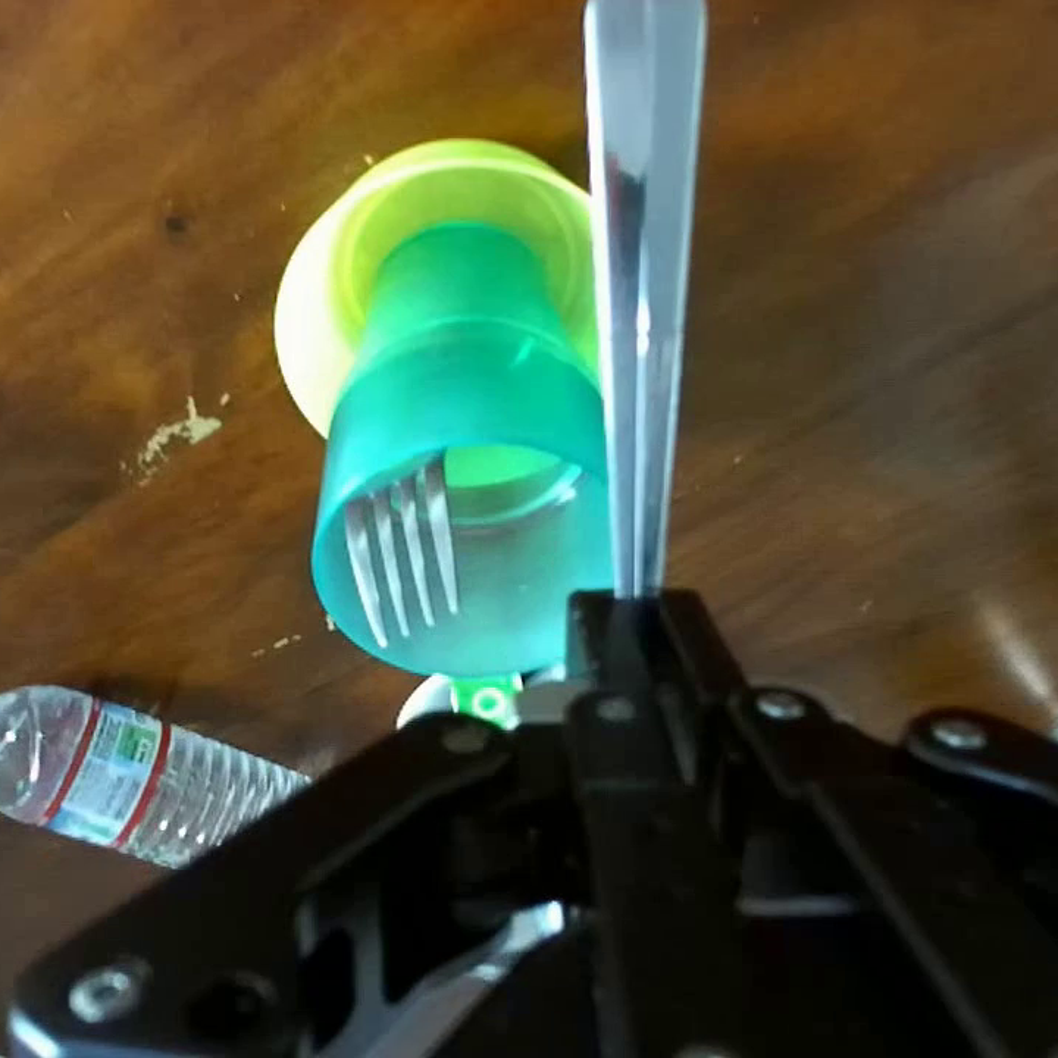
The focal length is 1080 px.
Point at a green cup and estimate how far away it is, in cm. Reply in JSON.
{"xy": [472, 391], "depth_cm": 26.0}
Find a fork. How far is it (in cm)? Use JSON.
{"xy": [381, 512], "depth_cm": 26.6}
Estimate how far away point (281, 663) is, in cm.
51.0
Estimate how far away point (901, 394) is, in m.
0.411
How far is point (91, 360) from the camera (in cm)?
40.0
